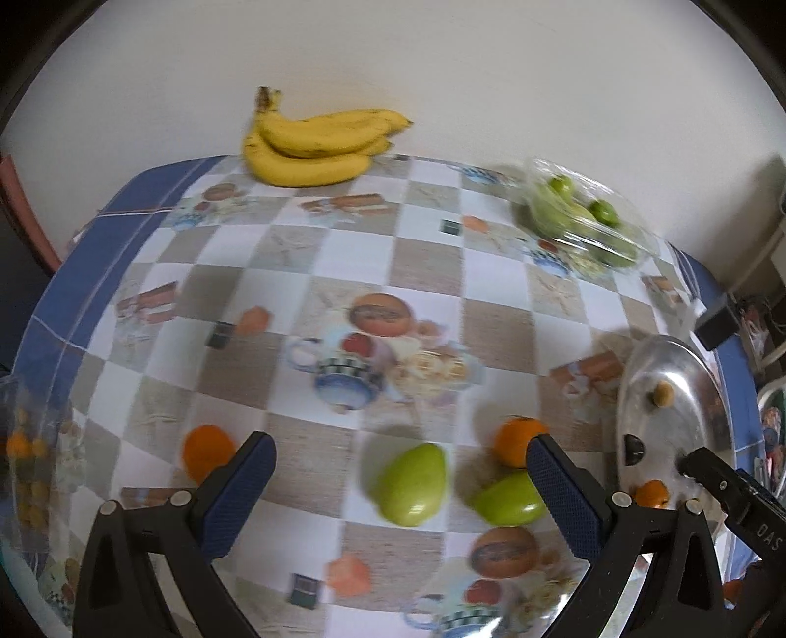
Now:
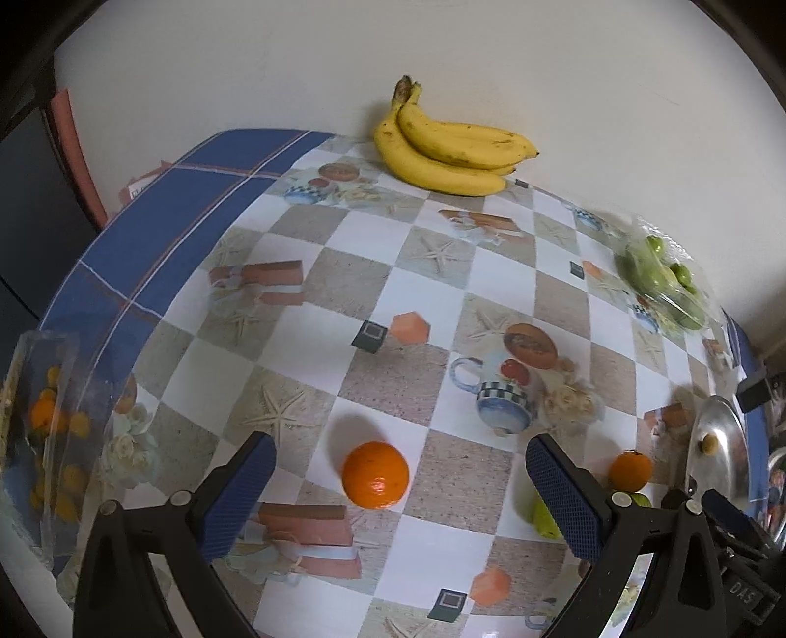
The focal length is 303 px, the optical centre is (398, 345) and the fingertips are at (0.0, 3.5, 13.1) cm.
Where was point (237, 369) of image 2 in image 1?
[131, 381]
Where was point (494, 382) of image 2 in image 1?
[331, 359]
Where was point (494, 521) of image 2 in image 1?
[338, 503]
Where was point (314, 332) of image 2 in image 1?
[180, 340]
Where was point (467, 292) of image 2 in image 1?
[312, 275]
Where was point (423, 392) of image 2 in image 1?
[260, 378]
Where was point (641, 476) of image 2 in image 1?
[524, 445]
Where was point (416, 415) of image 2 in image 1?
[253, 400]
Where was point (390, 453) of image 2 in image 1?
[210, 433]
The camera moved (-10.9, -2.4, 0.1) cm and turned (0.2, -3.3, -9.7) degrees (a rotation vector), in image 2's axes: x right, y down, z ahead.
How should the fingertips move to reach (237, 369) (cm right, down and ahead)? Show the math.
Match in image 1: (131, 381)
Lens distortion: too large to triangulate
Depth ≈ 20.0 cm
Right of the camera ≈ -11.9 cm
Down from the camera ≈ 1.7 cm
From the fingertips = (right, down, depth) − fingertips = (-11.9, 1.7, 20.0) − (0.0, 3.5, 13.1) = (-11.9, -1.8, 6.9) cm
Is that point where the fingertips would close? no
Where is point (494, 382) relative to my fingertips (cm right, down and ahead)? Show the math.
Match in image 1: (331, 359)
Lens distortion: small
With the camera's turn undone = (331, 359) rotated by (-0.2, 3.3, 9.7) degrees = (348, 350)
Disparity in x = 348 − 494 = -146 px
Pixels from centre = 348 − 398 = -50 px
Depth = (focal length × move right − pixels from centre × move ahead) ÷ disparity = (303 × (-10.9) − (-50) × 0.1) ÷ (-146) = (-3302.7 − (-5)) ÷ (-146) = -3297.7 ÷ (-146) = 22.6 cm
Right of the camera ≈ 7.5 cm
Down from the camera ≈ 2.9 cm
From the fingertips = (right, down, depth) − fingertips = (7.5, 2.9, 22.6) − (0.0, 3.5, 13.1) = (7.5, -0.6, 9.5) cm
Is that point where the fingertips would close? no
